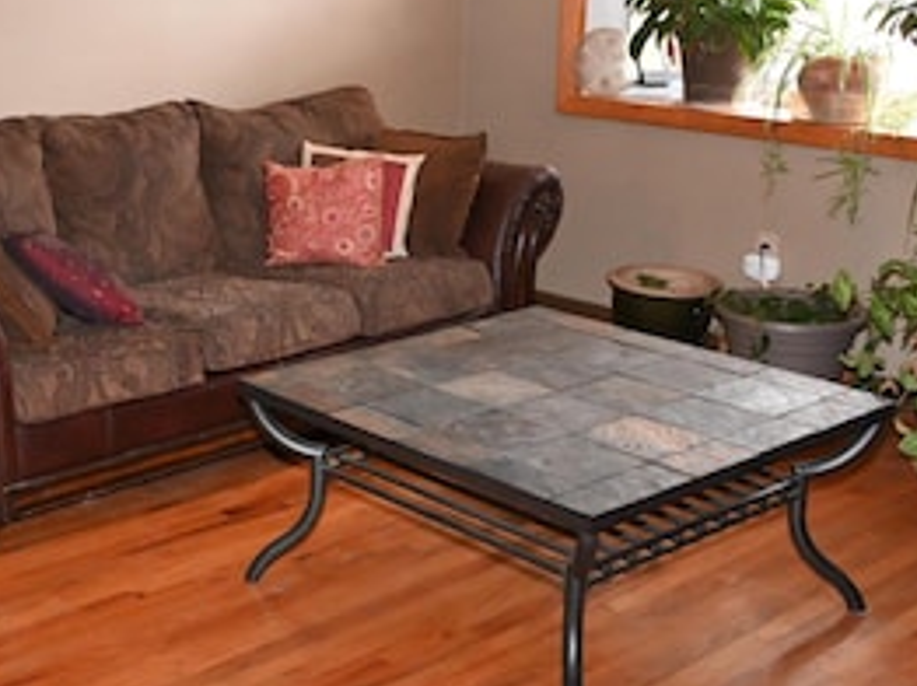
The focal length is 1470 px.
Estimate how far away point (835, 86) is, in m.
4.781
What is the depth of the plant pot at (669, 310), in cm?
473.8
